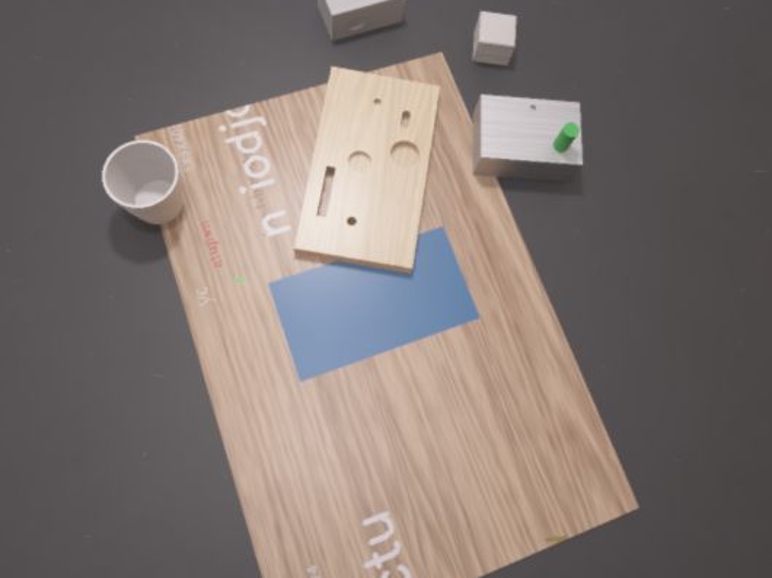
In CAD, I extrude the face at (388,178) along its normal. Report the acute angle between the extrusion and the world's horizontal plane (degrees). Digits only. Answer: 90
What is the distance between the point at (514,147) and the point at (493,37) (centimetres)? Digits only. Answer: 9.7
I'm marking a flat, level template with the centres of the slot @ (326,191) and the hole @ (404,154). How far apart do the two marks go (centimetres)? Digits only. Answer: 6.6
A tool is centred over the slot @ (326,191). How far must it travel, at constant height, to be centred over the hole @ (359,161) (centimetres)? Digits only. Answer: 3.4
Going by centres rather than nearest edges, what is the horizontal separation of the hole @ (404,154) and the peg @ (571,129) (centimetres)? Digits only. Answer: 11.3
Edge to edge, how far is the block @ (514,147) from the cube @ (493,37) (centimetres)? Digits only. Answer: 4.8
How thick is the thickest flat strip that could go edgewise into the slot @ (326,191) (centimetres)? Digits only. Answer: 0.7
